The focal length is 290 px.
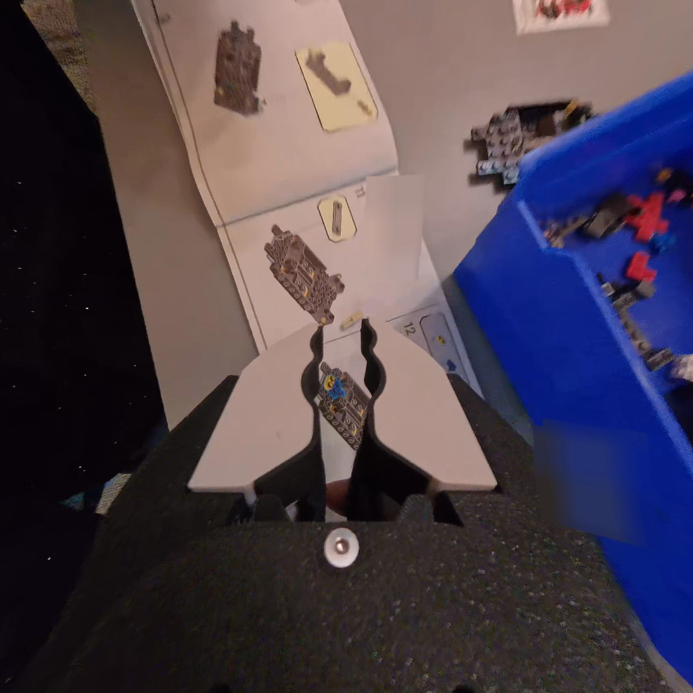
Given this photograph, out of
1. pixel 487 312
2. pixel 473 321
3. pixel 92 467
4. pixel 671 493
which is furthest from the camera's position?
pixel 92 467

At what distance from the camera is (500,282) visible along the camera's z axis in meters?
0.141

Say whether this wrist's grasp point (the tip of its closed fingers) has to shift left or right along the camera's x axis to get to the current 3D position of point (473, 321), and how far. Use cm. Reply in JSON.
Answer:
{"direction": "right", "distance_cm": 8.5}

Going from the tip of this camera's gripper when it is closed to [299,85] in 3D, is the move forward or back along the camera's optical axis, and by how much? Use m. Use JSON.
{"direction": "forward", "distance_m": 0.044}

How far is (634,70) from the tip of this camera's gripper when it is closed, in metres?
0.281

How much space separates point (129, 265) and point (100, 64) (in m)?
0.132

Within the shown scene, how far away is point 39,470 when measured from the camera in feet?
0.733

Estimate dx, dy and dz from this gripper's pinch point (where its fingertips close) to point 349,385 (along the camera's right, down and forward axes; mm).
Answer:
(3, 35, 45)

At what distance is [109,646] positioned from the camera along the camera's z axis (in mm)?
40

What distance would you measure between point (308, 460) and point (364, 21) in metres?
0.287

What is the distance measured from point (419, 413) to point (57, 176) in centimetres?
28.1

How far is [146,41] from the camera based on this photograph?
198 mm

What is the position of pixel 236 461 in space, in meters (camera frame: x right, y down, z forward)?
(-0.026, 0.027, 0.068)

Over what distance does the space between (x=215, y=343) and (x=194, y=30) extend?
212 mm

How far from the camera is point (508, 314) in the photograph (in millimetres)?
148

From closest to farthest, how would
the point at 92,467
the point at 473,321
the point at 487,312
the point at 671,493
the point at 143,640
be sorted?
the point at 143,640 < the point at 671,493 < the point at 487,312 < the point at 473,321 < the point at 92,467

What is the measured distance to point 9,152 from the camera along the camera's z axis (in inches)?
7.32

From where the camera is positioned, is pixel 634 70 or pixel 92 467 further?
pixel 92 467

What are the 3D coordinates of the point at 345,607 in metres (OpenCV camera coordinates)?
(0.000, 0.039, 0.043)

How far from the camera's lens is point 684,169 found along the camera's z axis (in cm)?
19.9

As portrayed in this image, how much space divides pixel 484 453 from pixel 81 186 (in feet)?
0.954

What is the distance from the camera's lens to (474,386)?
7.46 inches

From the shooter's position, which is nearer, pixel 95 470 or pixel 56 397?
pixel 56 397

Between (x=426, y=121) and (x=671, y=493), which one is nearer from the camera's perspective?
(x=671, y=493)

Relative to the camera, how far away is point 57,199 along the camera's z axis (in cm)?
19.6

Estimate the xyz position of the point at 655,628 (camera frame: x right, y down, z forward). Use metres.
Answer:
(0.174, 0.159, 0.164)

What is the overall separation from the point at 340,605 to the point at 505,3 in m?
0.343
